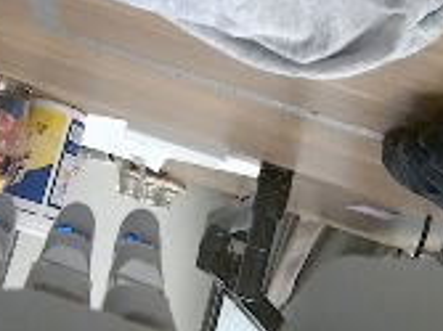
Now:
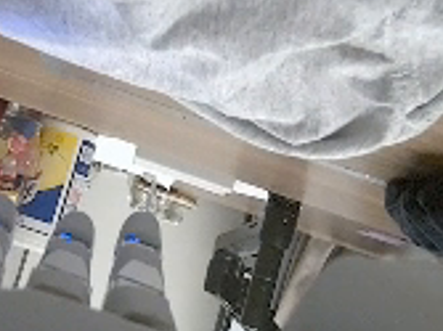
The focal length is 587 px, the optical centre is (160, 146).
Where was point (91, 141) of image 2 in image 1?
[80, 120]
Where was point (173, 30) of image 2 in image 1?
out of view
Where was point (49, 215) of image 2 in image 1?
[39, 195]
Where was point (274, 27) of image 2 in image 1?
out of view
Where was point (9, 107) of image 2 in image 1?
out of view
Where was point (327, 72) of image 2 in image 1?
out of view
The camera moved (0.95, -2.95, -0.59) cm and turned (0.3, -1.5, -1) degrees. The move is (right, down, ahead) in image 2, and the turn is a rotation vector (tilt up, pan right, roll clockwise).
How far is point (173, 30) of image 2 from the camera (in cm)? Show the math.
Same point in image 1: out of view, so can't triangulate
Depth by eye ≈ 19.4 cm
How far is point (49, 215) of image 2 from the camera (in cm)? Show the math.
Same point in image 1: (39, 195)
Lens distortion: small, but non-square pixels can throw off triangulation
Depth by eye ≈ 97.4 cm
